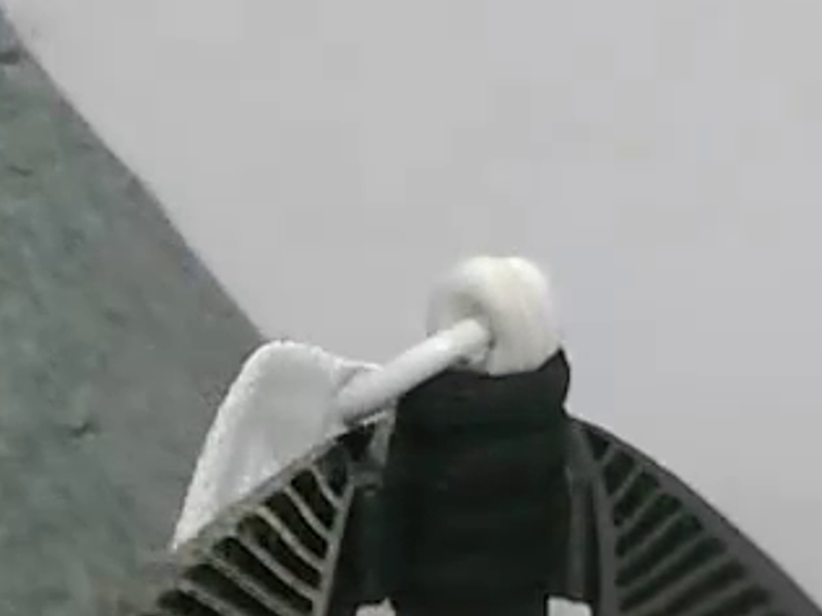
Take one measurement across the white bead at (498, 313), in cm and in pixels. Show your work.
True span ≈ 1.2 cm
Edges: (498, 258), (498, 372)
Span in the image = 372 − 258 = 114 px
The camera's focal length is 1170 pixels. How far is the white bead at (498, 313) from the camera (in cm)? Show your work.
Depth = focal length × true span ÷ span in the image = 1170 × 1.2 ÷ 114 = 12.3 cm
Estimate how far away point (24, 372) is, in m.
0.41
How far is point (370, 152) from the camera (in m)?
0.47
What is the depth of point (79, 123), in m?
0.50
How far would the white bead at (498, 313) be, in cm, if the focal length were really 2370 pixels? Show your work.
Depth = focal length × true span ÷ span in the image = 2370 × 1.2 ÷ 114 = 24.9 cm
